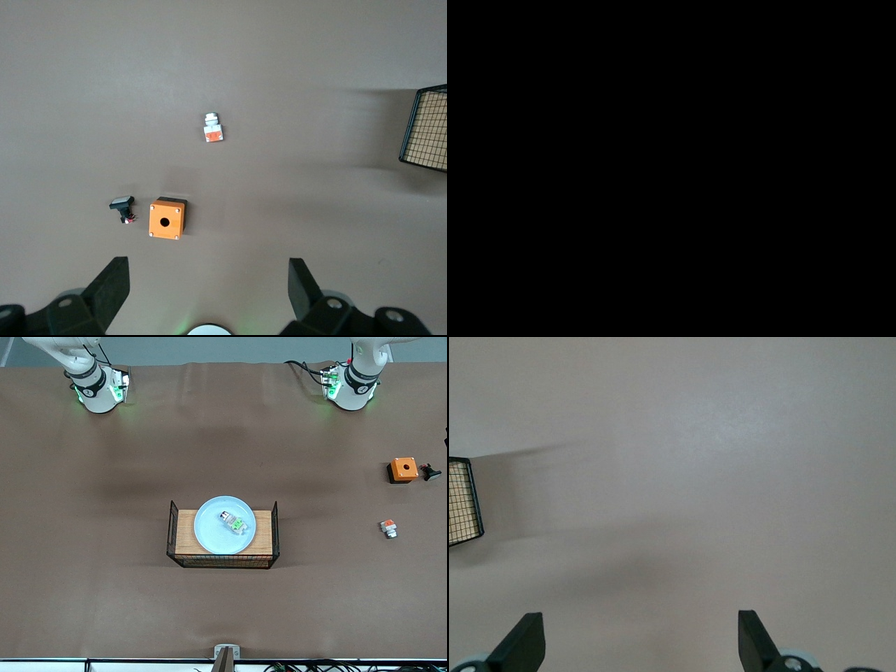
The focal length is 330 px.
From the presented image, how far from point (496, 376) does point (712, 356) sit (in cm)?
41.7

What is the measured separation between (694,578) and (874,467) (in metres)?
0.400

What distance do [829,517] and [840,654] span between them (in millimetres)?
279

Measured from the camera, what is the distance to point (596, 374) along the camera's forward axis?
0.614 meters

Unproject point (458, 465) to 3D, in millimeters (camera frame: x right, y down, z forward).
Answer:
(-416, -75, 621)

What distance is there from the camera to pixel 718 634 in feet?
2.202

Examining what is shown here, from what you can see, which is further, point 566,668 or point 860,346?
point 566,668

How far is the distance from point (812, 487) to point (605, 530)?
15.95 inches

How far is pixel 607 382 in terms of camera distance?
24.21 inches

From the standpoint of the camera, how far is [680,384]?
2.006ft

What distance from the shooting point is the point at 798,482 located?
0.628 meters

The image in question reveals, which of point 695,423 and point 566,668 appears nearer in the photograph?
point 695,423

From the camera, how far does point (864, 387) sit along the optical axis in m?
0.603

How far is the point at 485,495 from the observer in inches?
25.55

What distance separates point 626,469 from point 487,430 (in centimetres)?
28.7

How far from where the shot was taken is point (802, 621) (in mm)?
662

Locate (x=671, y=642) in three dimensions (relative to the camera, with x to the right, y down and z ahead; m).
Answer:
(-0.002, 0.280, 0.676)

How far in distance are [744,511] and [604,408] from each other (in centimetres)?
33.4

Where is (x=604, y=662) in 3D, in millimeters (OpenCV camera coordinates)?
(-142, 328, 686)

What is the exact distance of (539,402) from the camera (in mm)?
623

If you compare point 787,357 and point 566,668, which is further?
point 566,668
